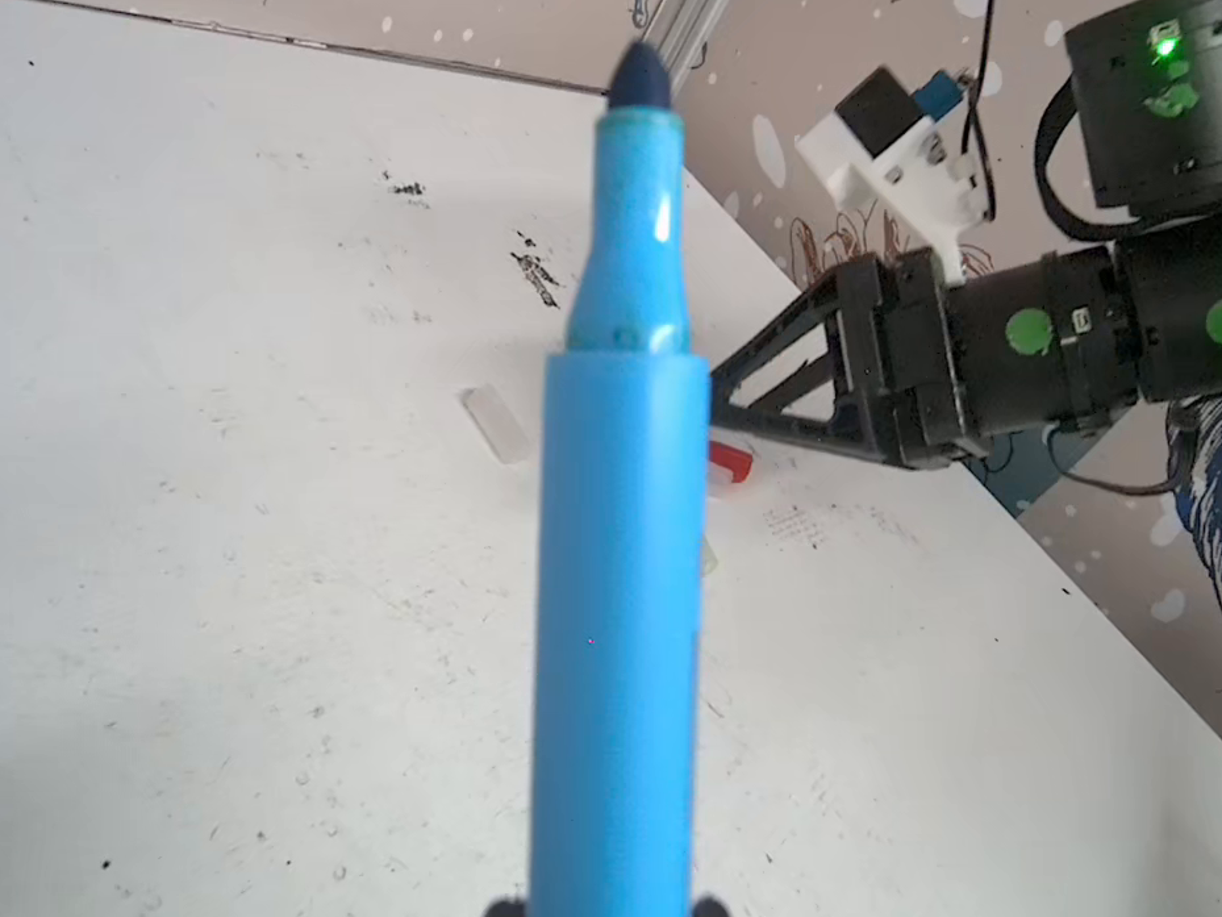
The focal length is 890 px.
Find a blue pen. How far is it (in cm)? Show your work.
Location: (626, 382)
Edge pixels: (537, 640), (697, 645)
Size in pixels = √((697 − 537)² + (645 − 640)²) = 160 px
Actual size ≈ 1.3 cm
Distance from the camera = focal length × actual size / size in pixels = 890 × 1.3 / 160 = 7.2 cm
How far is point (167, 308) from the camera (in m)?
0.374
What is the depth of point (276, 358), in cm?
38.7
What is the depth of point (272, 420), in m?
0.362
